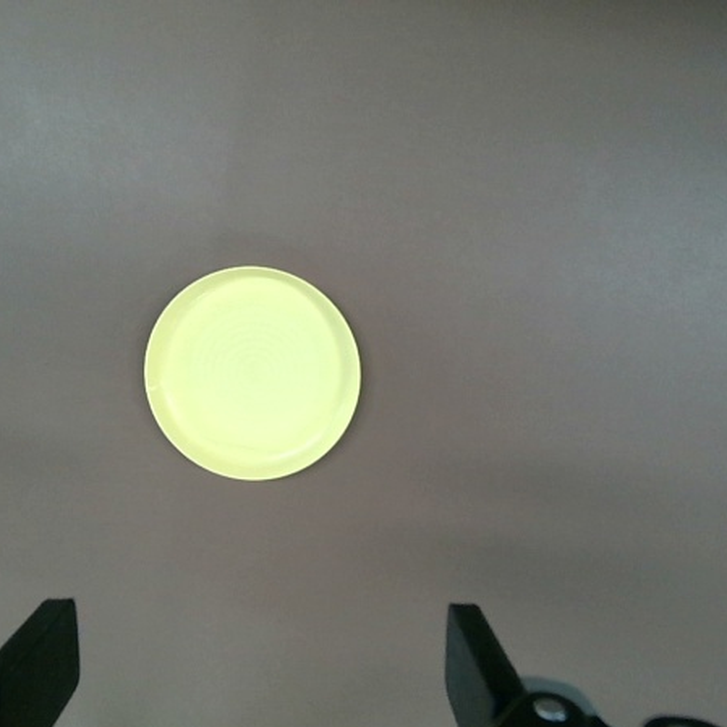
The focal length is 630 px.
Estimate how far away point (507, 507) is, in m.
0.571
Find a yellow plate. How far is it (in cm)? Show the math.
Position in the image: (250, 360)
Opposite edges: (144, 374), (360, 374)
Size in pixels = 360 - 144 = 216 px
Real size ≈ 18.7 cm
Distance from the camera = focal length · real size / size in pixels = 630 · 18.7 / 216 = 54.5 cm
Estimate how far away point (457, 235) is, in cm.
53.1
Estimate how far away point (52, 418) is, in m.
0.569
